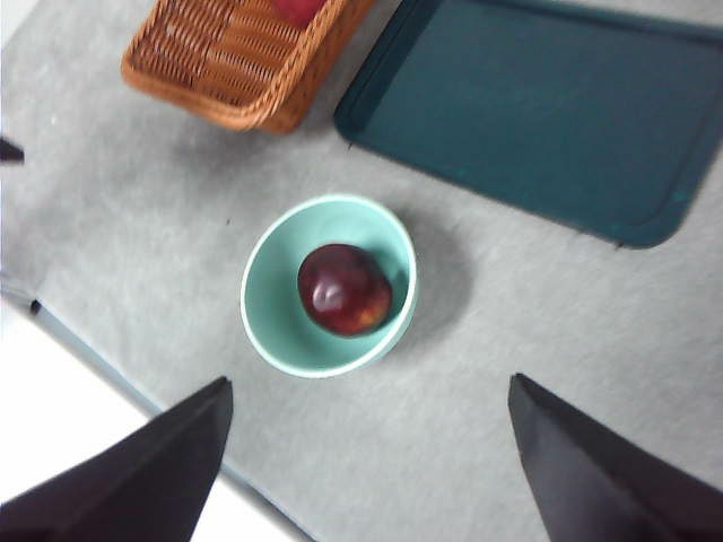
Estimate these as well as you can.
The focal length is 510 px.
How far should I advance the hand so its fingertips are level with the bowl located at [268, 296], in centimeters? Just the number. 22.1
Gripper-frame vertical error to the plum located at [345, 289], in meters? 0.053 down
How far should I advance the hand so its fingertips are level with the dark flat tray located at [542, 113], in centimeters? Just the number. 27.2
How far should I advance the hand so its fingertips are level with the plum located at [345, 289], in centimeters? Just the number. 18.3
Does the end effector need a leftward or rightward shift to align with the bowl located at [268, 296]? left
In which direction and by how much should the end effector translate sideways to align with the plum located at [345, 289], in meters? 0.016 left
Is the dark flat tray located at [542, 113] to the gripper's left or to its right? right
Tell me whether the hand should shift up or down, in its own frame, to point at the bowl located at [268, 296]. down
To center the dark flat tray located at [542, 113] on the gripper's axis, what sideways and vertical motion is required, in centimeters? 12.1 right and 4.4 up
